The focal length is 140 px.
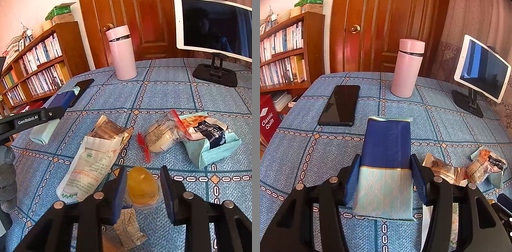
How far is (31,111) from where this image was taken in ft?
0.413

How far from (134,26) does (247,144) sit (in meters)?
0.978

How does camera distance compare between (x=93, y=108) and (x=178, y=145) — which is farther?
(x=93, y=108)

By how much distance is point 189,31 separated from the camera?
0.266 m

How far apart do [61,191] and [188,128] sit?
198 millimetres

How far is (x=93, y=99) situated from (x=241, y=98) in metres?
0.369

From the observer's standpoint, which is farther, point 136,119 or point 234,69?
point 234,69

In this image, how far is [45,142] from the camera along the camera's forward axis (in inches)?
6.98

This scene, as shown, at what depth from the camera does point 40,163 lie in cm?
22.2

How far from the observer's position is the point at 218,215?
0.051 metres

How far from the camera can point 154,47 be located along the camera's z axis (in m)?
0.837

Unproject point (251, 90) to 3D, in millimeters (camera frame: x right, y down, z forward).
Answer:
(337, -107, 241)

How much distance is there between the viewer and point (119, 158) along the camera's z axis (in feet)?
0.627

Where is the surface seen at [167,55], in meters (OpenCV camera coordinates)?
(0.276, -0.514, 0.847)

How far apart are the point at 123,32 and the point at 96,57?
819 millimetres

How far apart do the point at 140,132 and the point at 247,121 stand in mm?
204

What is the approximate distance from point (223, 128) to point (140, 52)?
936 millimetres

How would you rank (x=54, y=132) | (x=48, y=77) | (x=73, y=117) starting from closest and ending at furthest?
(x=54, y=132) < (x=73, y=117) < (x=48, y=77)

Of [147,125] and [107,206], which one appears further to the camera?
[147,125]

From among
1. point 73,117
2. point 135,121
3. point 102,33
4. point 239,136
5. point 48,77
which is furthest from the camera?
point 48,77

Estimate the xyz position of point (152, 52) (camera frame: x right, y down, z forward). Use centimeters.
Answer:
(17.2, -53.8, 86.6)

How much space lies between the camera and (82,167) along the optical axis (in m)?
0.164

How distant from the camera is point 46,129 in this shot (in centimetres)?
18.3
